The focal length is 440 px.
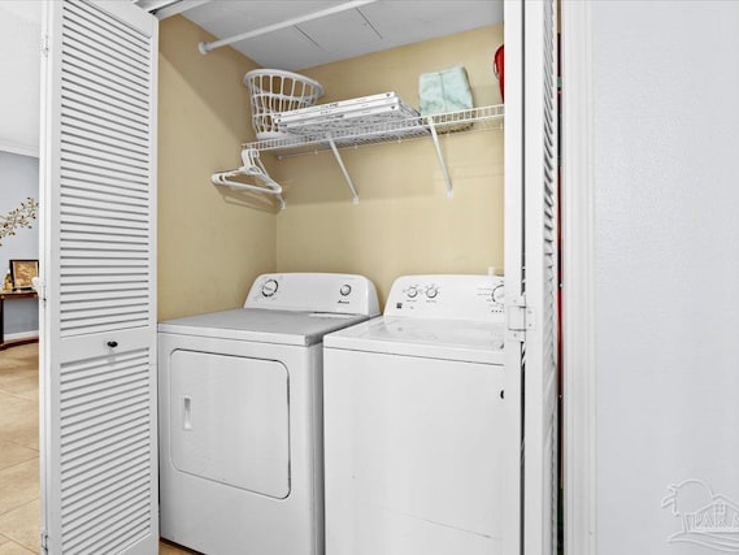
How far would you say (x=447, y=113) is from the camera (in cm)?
190

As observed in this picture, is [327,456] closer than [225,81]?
Yes

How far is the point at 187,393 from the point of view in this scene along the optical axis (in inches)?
71.0

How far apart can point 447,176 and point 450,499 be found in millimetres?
1425

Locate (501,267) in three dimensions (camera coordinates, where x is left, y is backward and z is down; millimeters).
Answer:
(-618, -2077, -48)

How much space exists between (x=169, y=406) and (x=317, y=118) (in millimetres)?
1365

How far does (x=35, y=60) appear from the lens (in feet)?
10.2

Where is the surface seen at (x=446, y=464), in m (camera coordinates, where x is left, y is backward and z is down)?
(-0.24, -1.38, 0.58)

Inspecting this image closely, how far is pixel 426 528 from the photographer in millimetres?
1413

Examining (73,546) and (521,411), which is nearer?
(521,411)

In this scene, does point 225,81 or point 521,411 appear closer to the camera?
point 521,411

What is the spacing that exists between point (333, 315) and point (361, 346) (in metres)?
0.63

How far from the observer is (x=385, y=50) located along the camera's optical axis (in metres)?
2.37

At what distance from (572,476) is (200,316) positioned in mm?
1648

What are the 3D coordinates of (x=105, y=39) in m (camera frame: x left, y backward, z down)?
(0.94, -1.58, -0.84)

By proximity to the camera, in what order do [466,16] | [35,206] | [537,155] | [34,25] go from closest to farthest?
[537,155], [466,16], [34,25], [35,206]

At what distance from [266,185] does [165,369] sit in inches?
46.4

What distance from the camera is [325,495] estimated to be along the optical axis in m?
1.61

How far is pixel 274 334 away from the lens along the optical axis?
1.63 m

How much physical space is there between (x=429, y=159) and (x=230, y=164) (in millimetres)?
1043

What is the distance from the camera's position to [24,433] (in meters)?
2.95

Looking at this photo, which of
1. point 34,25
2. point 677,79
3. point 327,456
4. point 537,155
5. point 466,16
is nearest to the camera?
point 537,155

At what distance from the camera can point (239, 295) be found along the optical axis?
95.8 inches
